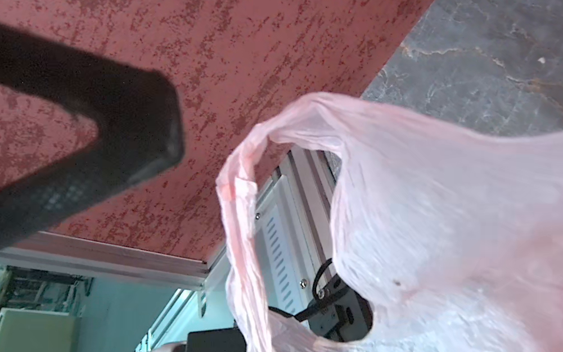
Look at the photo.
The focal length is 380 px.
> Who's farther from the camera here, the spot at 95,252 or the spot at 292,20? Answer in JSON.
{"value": "spot at 95,252"}
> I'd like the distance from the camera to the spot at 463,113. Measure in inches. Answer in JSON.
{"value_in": 12.0}
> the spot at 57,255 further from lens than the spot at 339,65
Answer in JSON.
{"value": true}
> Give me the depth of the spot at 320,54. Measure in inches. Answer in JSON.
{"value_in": 18.1}
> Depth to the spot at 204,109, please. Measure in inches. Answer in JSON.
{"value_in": 18.9}
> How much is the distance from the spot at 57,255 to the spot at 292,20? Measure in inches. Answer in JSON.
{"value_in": 16.0}
